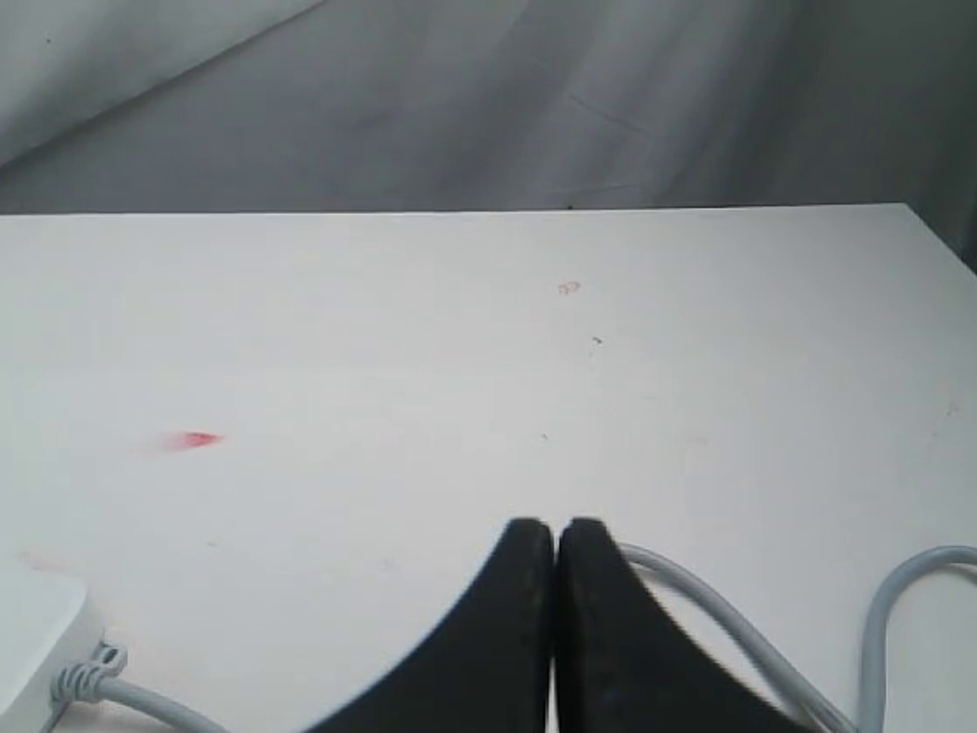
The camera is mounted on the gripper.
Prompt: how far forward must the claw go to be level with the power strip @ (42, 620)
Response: 15.2 cm.

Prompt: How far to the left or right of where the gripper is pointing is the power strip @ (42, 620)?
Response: 17.1 cm to the left.

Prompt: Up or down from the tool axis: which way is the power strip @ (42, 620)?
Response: Down.

